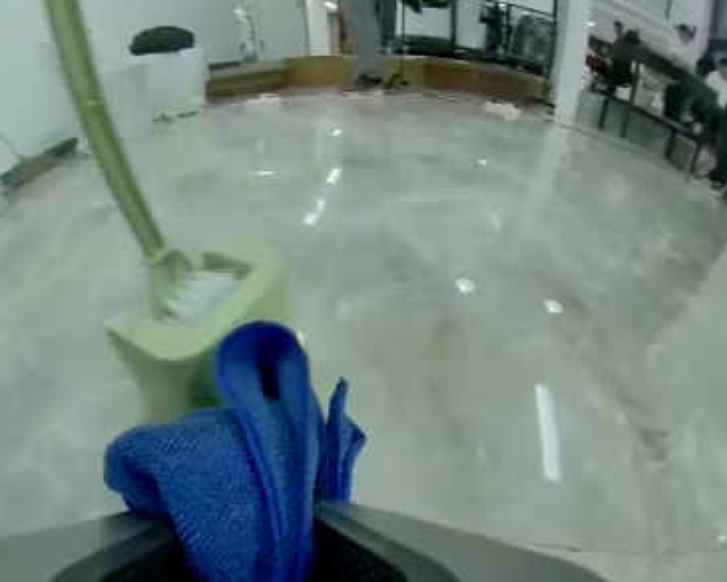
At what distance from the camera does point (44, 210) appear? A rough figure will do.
21 inches

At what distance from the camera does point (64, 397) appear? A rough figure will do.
7 inches

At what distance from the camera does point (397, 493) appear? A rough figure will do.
7 inches

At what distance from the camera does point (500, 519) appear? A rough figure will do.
6 inches

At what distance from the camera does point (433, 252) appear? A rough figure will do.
15 inches

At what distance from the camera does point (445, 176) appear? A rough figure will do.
25 inches

